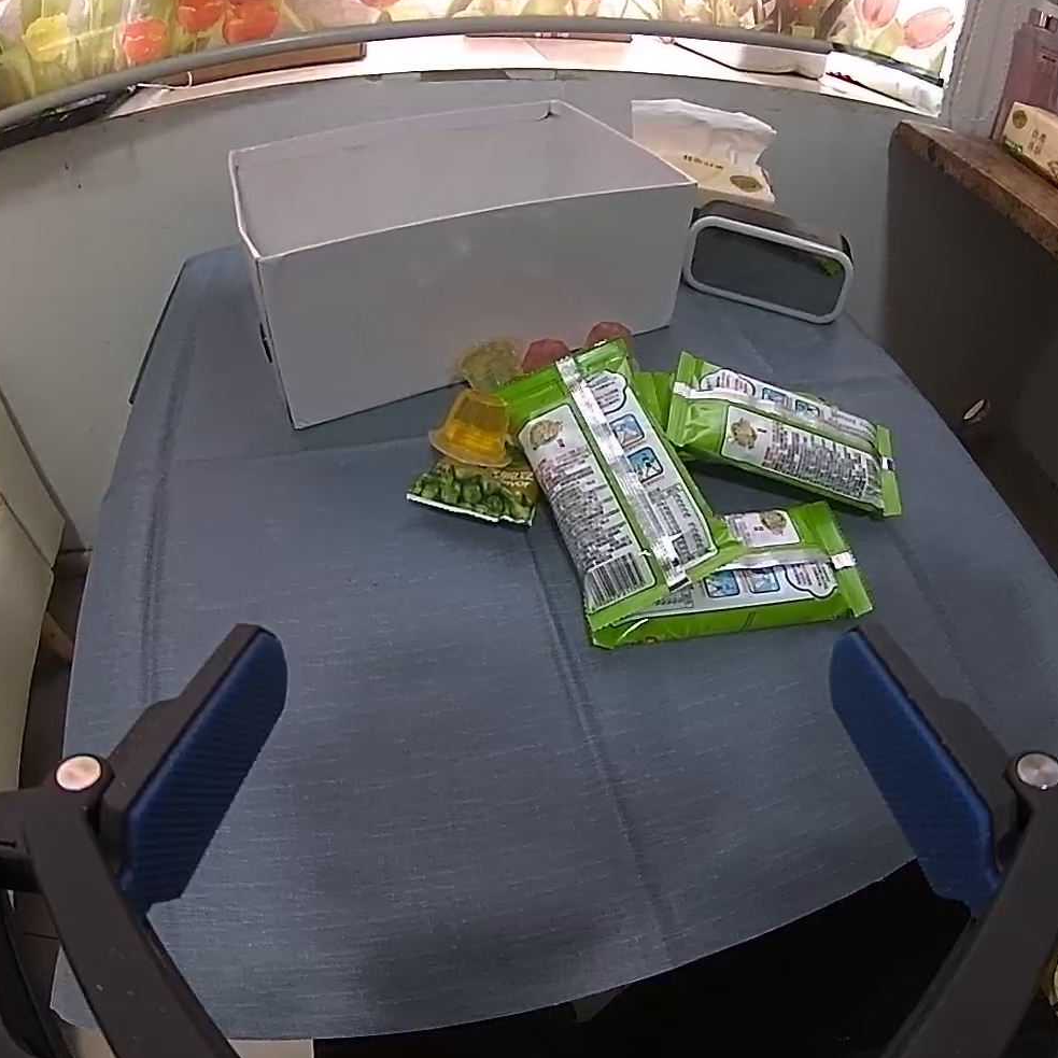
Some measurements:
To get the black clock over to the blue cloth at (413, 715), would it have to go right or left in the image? left
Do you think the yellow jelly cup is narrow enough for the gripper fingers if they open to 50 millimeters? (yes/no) yes
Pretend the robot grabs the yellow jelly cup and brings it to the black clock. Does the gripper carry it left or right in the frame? right
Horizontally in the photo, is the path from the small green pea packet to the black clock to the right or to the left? right
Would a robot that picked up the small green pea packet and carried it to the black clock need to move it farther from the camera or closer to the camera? farther
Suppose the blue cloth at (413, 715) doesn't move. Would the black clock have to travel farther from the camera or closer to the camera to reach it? closer
